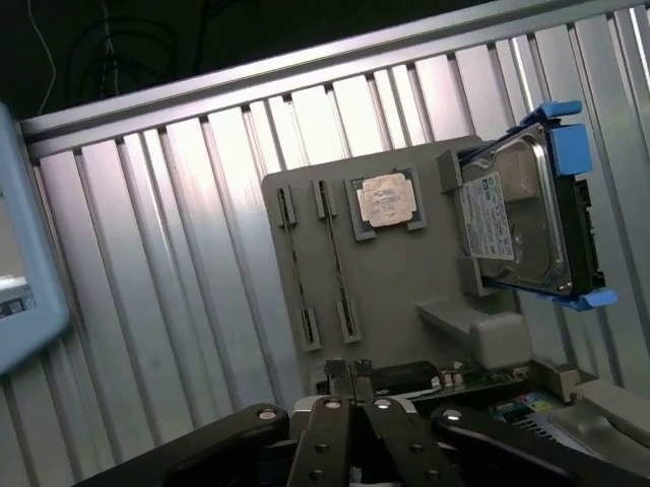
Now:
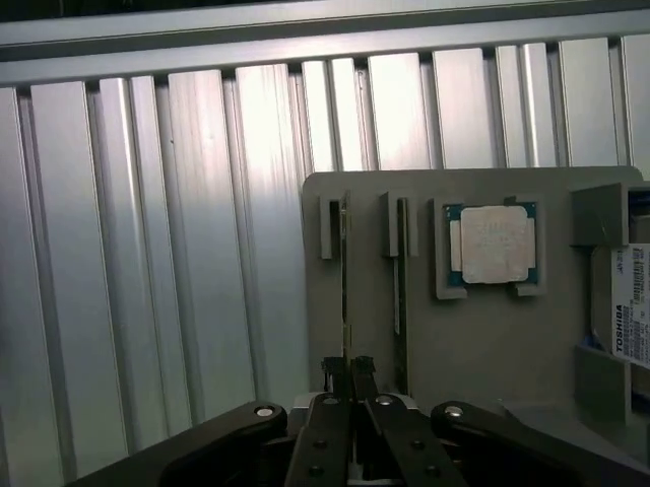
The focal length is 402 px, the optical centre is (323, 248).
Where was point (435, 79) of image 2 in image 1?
[336, 100]
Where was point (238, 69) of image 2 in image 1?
[209, 115]
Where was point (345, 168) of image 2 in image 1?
[288, 168]
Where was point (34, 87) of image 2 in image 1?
[83, 148]
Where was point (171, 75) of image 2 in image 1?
[167, 126]
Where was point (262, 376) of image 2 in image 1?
[256, 309]
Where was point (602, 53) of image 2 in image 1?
[444, 64]
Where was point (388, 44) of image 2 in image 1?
[302, 83]
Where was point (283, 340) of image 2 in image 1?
[266, 283]
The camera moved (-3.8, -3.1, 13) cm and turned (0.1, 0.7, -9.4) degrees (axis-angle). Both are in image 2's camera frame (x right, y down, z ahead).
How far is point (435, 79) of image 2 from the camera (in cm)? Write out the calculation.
Same point in image 1: (336, 100)
Lens distortion: small
With the camera's turn undone = (336, 100) rotated by (-0.1, -0.7, 9.4) degrees = (355, 105)
Disparity in x = 355 − 435 = -80 px
Pixels from centre = 355 − 323 = 32 px
Depth = (focal length × move right − pixels from centre × move ahead) ÷ disparity = (402 × (-3.8) − 32 × 13) ÷ (-80) = (-1527.6 − 416) ÷ (-80) = -1943.6 ÷ (-80) = 24.3 cm
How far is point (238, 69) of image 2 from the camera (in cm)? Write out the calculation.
Same point in image 1: (209, 115)
Lens distortion: small
With the camera's turn undone = (209, 115) rotated by (-0.1, -0.7, 9.4) degrees = (227, 98)
Disparity in y = 98 − 69 = 29 px
Pixels from centre = 98 − 248 = -150 px
Depth = (focal length × move down − pixels from centre × move ahead) ÷ disparity = (402 × (-3.1) − (-150) × 13) ÷ 29 = (-1246.2 − (-1950)) ÷ 29 = 703.8 ÷ 29 = 24.3 cm
